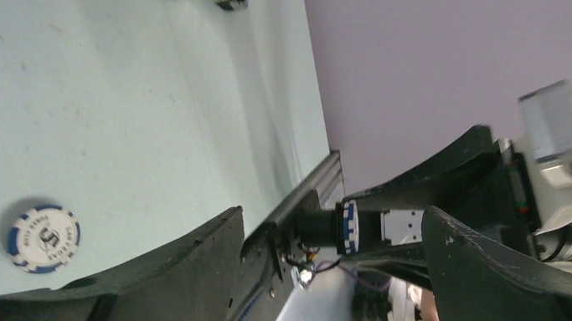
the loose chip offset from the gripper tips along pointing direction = 26 millimeters
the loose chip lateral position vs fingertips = 176 millimeters to the left
